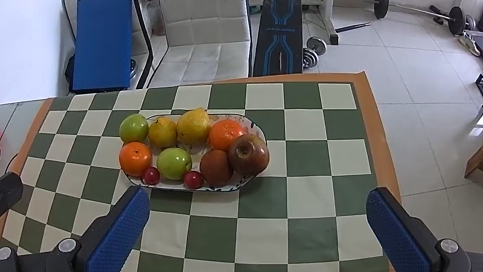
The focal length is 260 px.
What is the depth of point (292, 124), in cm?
50.8
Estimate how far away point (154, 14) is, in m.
1.97
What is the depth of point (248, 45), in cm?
114.7
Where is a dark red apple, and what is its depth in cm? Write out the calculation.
Position in the image: (248, 153)
Endpoints: (243, 134), (253, 175)
Span in pixels = sqrt((253 - 243)**2 + (175 - 134)**2) = 42 px
Real span ~ 6.3 cm
Depth = focal length * real span / span in pixels = 260 * 6.3 / 42 = 39.0 cm
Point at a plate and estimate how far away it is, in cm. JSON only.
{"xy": [236, 184], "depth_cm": 41.4}
